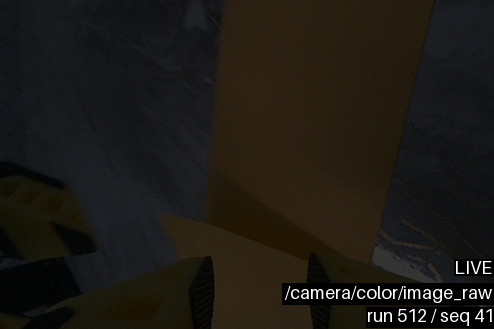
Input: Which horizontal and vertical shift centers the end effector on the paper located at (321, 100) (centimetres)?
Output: 2.3 centimetres to the right, 3.2 centimetres up.
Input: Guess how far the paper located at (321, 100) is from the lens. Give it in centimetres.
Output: Around 12.7 centimetres.
